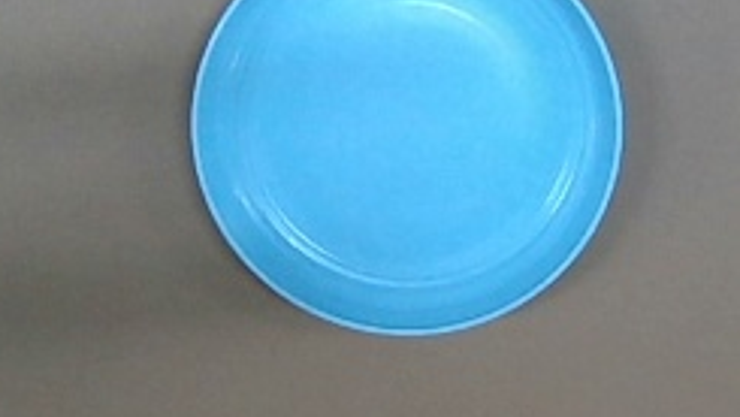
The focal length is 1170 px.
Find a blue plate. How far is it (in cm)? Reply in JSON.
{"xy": [409, 92], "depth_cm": 55.1}
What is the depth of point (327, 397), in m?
0.59
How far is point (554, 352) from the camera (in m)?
0.59
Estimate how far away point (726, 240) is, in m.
0.58
